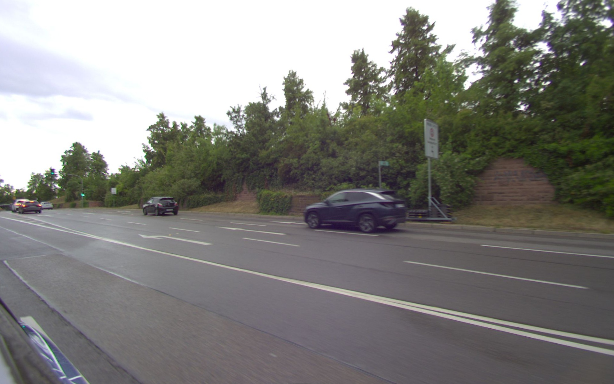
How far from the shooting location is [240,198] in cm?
2733

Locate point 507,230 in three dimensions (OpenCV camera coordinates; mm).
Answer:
(6743, 1266, 10451)

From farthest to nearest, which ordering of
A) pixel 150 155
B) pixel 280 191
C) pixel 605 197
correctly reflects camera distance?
pixel 150 155 → pixel 280 191 → pixel 605 197

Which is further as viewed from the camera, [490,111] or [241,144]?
[241,144]

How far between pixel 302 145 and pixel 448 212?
1170cm

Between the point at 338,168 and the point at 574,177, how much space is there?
1042cm

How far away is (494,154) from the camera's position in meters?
14.1

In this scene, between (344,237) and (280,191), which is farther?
(280,191)

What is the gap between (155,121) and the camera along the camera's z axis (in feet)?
153

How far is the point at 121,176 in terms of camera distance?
55829 mm

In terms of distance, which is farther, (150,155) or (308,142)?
(150,155)

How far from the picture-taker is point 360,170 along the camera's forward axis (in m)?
17.3

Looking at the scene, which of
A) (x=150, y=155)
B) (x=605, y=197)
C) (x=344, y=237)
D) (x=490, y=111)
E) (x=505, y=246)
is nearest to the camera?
(x=505, y=246)

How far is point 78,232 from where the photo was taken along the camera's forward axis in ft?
42.3

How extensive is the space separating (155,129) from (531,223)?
46179mm

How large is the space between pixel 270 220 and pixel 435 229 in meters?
8.31

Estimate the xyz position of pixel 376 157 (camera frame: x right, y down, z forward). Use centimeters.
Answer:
(395, -172, 1707)

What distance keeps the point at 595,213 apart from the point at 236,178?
23315 mm

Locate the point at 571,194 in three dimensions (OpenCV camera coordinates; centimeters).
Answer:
(1015, 14, 1204)

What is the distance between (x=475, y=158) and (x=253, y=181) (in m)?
16.9

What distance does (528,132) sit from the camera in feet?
44.1

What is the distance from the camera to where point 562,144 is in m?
12.4

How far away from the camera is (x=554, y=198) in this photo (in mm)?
12541
